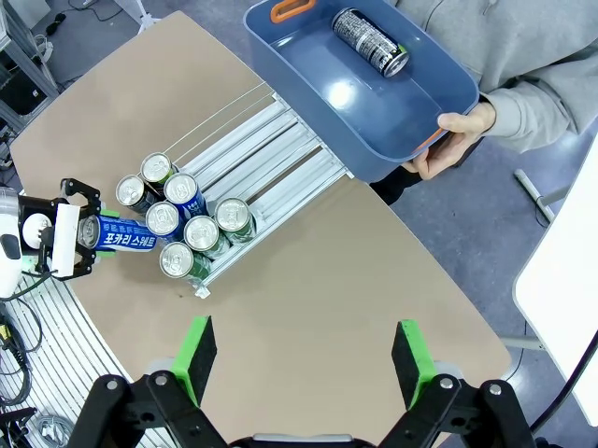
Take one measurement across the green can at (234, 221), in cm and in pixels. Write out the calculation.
True size ~ 4.7 cm
Edge pixels: (222, 228), (250, 213)
Apparent size = sqrt((250 - 222)**2 + (228 - 213)**2) = 32 px
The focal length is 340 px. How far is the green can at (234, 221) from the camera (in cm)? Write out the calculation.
Depth = focal length * true size / apparent size = 340 * 4.7 / 32 = 49.9 cm
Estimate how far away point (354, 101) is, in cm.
45.0
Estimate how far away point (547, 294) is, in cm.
62.8
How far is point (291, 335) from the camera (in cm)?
58.4
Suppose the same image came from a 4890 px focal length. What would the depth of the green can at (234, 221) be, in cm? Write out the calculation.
Depth = focal length * true size / apparent size = 4890 * 4.7 / 32 = 718.2 cm
